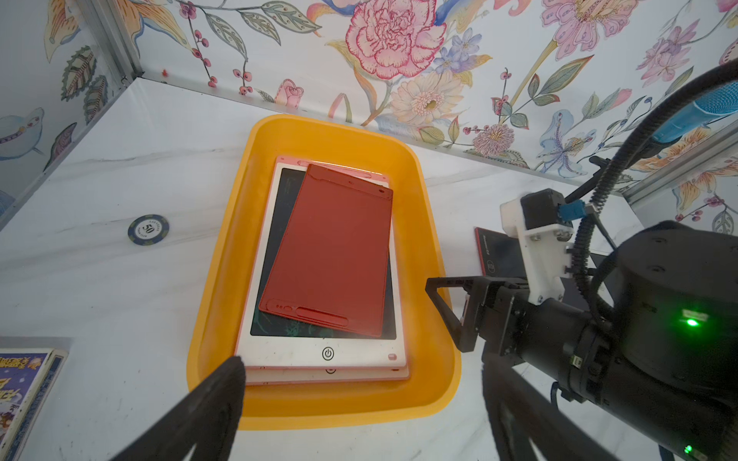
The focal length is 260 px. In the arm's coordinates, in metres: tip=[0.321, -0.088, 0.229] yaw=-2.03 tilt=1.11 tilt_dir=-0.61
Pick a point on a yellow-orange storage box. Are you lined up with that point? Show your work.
Yellow-orange storage box: pixel (223, 279)
Where the gripper would land if it went straight down: (312, 400)
Error right in the image: about -0.095 m
Error up in the image: about 0.088 m
Image right, in the arm's axes = (cos(yaw), sin(yaw)) = (cos(-2.03), sin(-2.03)) = (-0.443, -0.896)
Image up, in the arm's axes = (-sin(yaw), cos(yaw)) = (0.896, -0.443)
Move = error right * image right + error up * image up = -0.095 * (-0.443, -0.896) + 0.088 * (0.896, -0.443) = (0.121, 0.046) m
New position = tip + move = (0.321, -0.088) + (0.121, 0.046) = (0.442, -0.042) m
Distance to move = sqrt(0.121^2 + 0.046^2) = 0.129 m
Lined up (within 0.02 m)? 0.129 >= 0.02, so no
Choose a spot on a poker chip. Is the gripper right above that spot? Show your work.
Poker chip: pixel (148, 229)
Where the gripper would land if it went straight down: (312, 400)
Error right in the image: about -0.207 m
Error up in the image: about 0.162 m
Image right, in the arm's axes = (cos(yaw), sin(yaw)) = (cos(-2.03), sin(-2.03)) = (-0.443, -0.896)
Image up, in the arm's axes = (-sin(yaw), cos(yaw)) = (0.896, -0.443)
Move = error right * image right + error up * image up = -0.207 * (-0.443, -0.896) + 0.162 * (0.896, -0.443) = (0.237, 0.114) m
New position = tip + move = (0.321, -0.088) + (0.237, 0.114) = (0.558, 0.026) m
Distance to move = sqrt(0.237^2 + 0.114^2) = 0.263 m
Lined up (within 0.02 m)? 0.263 >= 0.02, so no
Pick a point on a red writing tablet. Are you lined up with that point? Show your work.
Red writing tablet: pixel (331, 252)
Where the gripper would land if it went straight down: (312, 400)
Error right in the image: about 0.009 m
Error up in the image: about 0.153 m
Image right, in the arm's axes = (cos(yaw), sin(yaw)) = (cos(-2.03), sin(-2.03)) = (-0.443, -0.896)
Image up, in the arm's axes = (-sin(yaw), cos(yaw)) = (0.896, -0.443)
Move = error right * image right + error up * image up = 0.009 * (-0.443, -0.896) + 0.153 * (0.896, -0.443) = (0.133, -0.076) m
New position = tip + move = (0.321, -0.088) + (0.133, -0.076) = (0.454, -0.164) m
Distance to move = sqrt(0.133^2 + (-0.076)^2) = 0.153 m
Lined up (within 0.02 m)? 0.153 >= 0.02, so no
